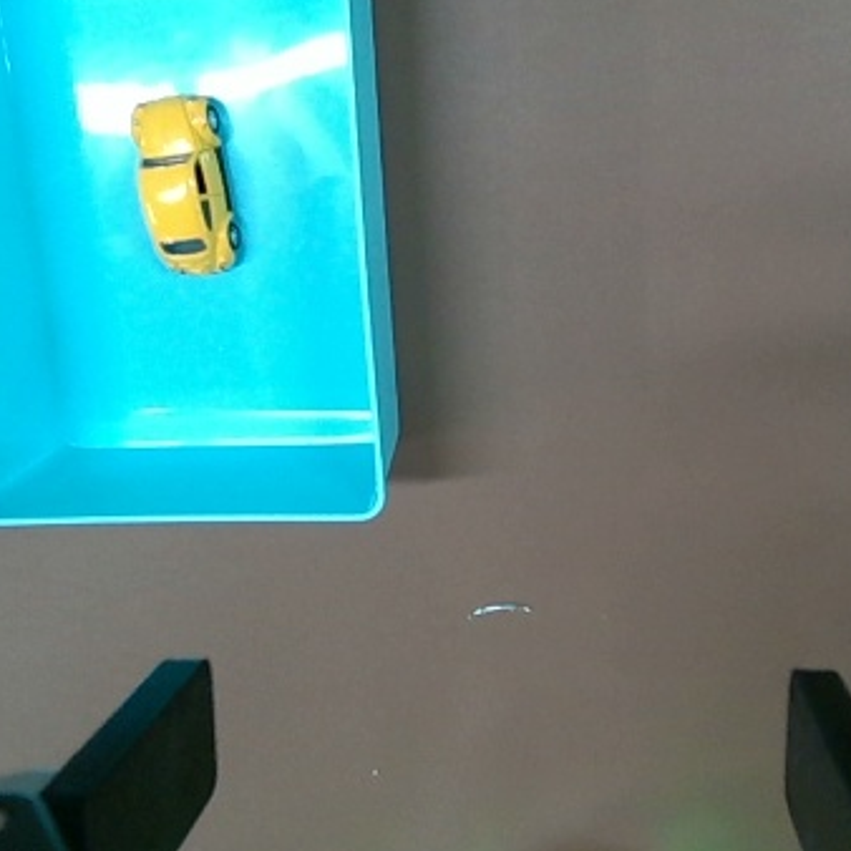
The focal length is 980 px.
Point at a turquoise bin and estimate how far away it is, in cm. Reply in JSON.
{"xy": [112, 388], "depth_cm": 62.9}
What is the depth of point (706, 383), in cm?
62.3
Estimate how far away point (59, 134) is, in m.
0.590
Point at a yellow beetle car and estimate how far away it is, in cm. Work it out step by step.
Location: (180, 129)
Opposite edges: (172, 96), (199, 272)
Apparent size = √((199 − 172)² + (272 − 96)²) = 178 px
Actual size ≈ 10.3 cm
Distance = focal length × actual size / apparent size = 980 × 10.3 / 178 = 56.7 cm
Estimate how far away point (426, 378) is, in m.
0.624
